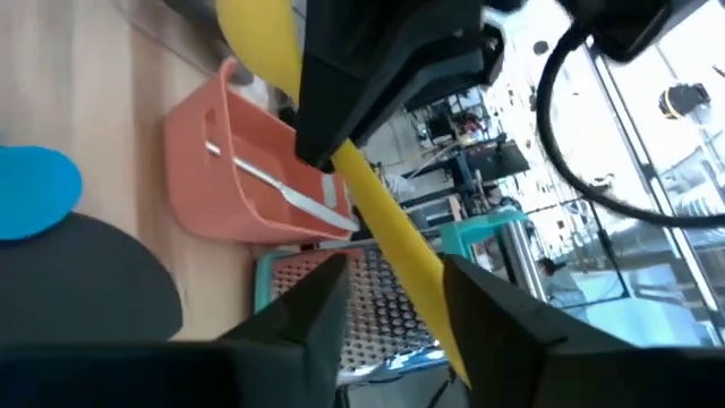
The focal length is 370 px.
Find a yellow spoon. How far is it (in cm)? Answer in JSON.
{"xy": [255, 20], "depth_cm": 13.9}
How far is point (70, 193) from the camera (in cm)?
20.6
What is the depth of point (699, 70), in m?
3.146
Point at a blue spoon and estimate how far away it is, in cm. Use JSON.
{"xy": [39, 173], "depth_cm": 19.3}
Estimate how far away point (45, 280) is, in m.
0.186
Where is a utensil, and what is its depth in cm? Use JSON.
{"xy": [315, 209], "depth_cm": 39.6}
